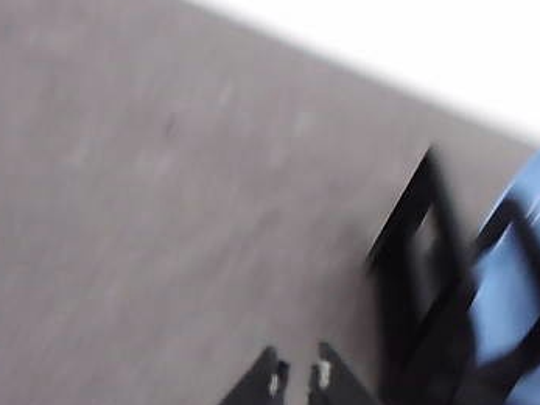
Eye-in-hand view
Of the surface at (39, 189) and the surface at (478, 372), the surface at (478, 372) is higher.
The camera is 8.4 inches above the table.
